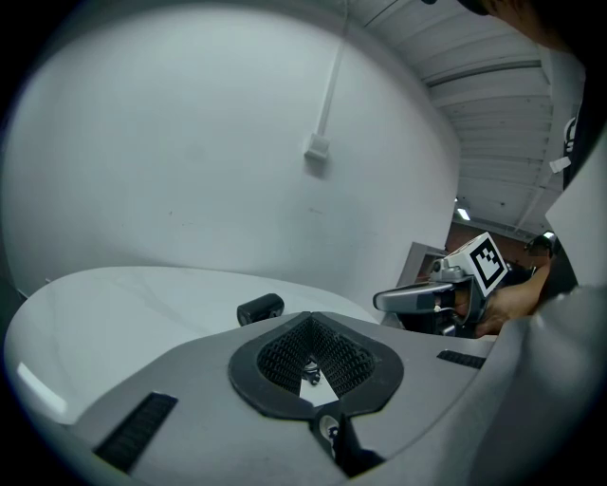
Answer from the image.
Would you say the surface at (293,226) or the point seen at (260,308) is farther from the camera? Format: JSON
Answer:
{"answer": "surface at (293,226)"}
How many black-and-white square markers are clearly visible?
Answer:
One black-and-white square marker is clearly visible.
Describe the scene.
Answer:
A wide fisheye view shows a gripper over a glossy white table against a plain pale wall. A small dark object rests on the table, and on the right a person's hand is near another device bearing a black-and-white square marker. A ribbed ceiling with lights is visible in the upper right.
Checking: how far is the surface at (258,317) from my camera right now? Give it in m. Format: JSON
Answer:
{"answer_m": 0.309}
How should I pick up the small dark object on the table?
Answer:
Grip it gently around its middle and lift it straight up, as its rounded shape might let it roll.
